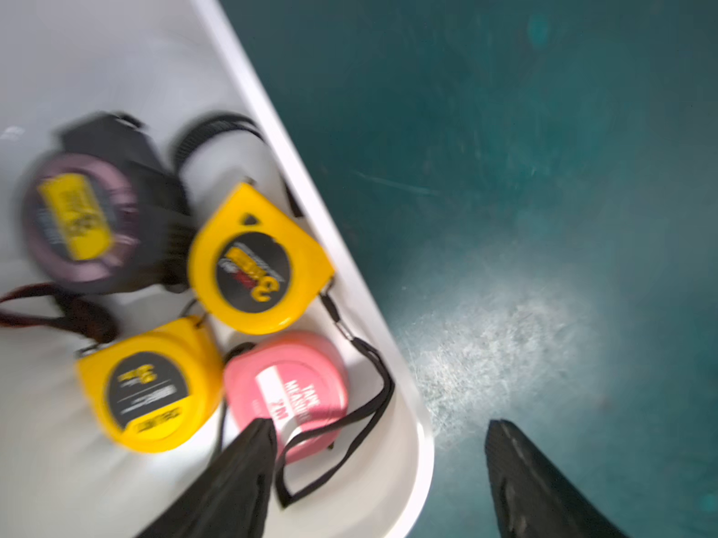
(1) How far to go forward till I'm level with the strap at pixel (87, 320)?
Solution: Approx. 6.2cm.
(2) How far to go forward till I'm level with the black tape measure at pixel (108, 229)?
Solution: Approx. 5.7cm.
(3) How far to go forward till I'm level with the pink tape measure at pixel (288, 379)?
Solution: Approx. 5.0cm.
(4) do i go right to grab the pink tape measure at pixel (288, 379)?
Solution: No.
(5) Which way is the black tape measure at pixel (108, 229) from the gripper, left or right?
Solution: Left.
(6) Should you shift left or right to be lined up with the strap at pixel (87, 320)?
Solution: Left.
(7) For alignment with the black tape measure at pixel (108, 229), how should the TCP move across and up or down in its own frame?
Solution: Left 11.3cm / up 4.4cm.
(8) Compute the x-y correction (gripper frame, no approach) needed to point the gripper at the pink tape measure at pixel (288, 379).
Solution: Left 4.7cm / down 2.7cm.
